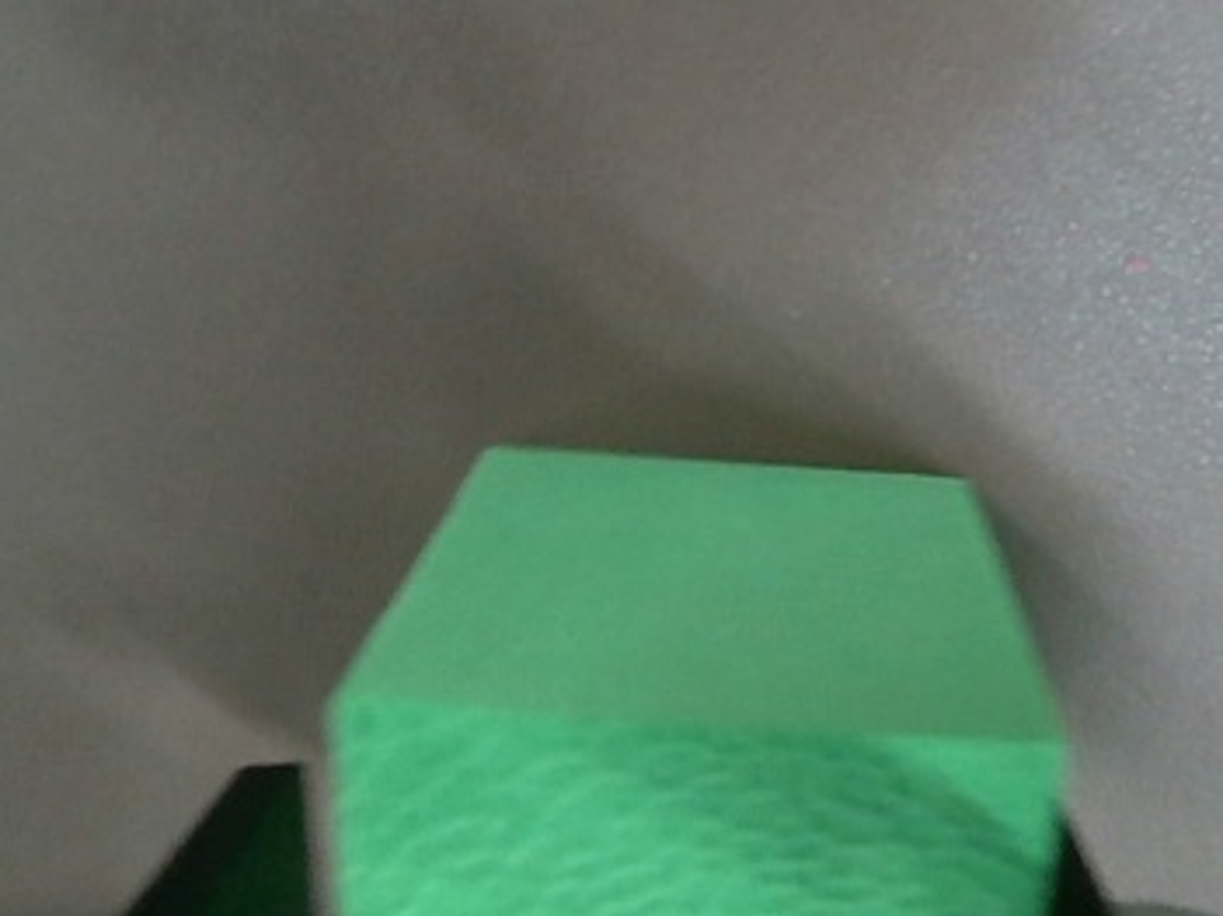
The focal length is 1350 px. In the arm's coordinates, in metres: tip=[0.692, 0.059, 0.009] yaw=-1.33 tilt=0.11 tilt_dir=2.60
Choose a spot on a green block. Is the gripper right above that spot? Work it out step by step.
Green block: at (702, 743)
Spot straight below the gripper: (649, 768)
Gap right in the image ≈ 0.013 m
Gap up in the image ≈ 0.037 m
Image right, in the arm's axes = (cos(yaw), sin(yaw)) = (cos(-1.33), sin(-1.33)) = (0.238, -0.971)
Image up, in the arm's axes = (-sin(yaw), cos(yaw)) = (0.971, 0.238)
Move = gap right × image right + gap up × image up = 0.013 × (0.238, -0.971) + 0.037 × (0.971, 0.238) = (0.039, -0.004) m
Target = tip + move = (0.692, 0.059) + (0.039, -0.004) = (0.731, 0.055) m
Distance to move = √(0.039² + (-0.004)²) = 0.039 m
Lined up (within 0.02 m)? 0.039 ≥ 0.02, so no
